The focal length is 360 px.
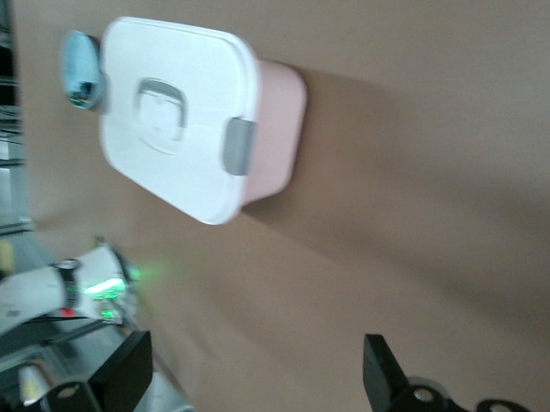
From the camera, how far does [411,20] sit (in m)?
0.42

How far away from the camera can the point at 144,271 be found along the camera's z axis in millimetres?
921

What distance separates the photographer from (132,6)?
77.1 cm

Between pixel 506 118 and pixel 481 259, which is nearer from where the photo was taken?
pixel 506 118

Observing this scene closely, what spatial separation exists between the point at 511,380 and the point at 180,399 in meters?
0.78

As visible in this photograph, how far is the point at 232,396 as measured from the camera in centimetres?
76.9

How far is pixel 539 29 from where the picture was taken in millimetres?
348

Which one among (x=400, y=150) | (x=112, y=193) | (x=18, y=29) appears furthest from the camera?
(x=18, y=29)

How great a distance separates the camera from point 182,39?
0.45 m

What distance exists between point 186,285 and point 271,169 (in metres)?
0.42

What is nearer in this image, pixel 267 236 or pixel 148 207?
pixel 267 236

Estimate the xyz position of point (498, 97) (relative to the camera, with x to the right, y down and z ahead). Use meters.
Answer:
(0.238, -0.116, 0.378)

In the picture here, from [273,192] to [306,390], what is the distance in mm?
358

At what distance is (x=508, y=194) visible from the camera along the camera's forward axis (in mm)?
386

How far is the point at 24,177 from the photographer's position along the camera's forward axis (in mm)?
1392

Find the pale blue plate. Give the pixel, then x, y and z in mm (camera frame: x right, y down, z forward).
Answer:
[79,67], at (-499, -353, 933)

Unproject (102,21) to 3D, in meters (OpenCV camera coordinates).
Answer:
(-0.404, -0.432, 0.857)

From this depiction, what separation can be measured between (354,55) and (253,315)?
1.567ft
